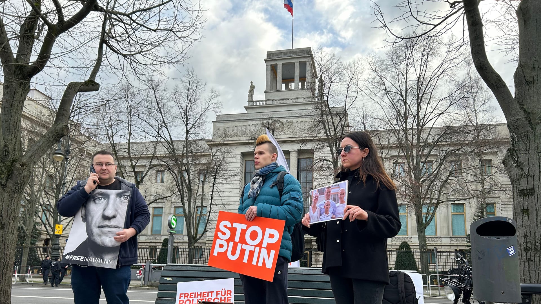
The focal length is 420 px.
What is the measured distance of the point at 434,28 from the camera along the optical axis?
7.35 metres

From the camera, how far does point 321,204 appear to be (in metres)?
3.63

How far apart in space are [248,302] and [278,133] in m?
41.1

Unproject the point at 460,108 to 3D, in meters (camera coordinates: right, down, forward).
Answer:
(11.07, -2.53, 24.55)

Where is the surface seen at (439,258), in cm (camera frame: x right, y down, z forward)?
(1065, 673, 2666)

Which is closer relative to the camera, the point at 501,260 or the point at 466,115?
the point at 501,260

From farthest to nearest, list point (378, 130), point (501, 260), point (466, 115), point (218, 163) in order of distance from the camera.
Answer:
point (218, 163) > point (378, 130) > point (466, 115) > point (501, 260)

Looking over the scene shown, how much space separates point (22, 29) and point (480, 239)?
7.48m

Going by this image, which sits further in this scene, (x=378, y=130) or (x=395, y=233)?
(x=378, y=130)

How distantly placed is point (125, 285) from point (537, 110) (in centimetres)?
576

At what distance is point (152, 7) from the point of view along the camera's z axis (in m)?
8.22

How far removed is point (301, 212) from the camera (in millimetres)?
4348

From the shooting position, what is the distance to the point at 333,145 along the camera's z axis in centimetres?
2936

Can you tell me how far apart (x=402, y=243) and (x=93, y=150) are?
86.2 ft

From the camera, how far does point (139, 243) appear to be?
49.6 meters

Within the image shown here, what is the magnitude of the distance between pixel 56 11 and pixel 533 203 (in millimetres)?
7710

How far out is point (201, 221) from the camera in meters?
45.1

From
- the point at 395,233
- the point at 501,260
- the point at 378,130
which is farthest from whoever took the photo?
the point at 378,130

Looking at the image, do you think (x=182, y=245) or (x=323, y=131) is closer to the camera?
(x=323, y=131)

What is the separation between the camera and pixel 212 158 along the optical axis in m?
32.4

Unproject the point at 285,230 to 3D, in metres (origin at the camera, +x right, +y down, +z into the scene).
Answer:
(0.16, 0.83, 4.46)

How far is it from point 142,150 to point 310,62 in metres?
23.9

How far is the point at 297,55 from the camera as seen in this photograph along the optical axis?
56.6 meters
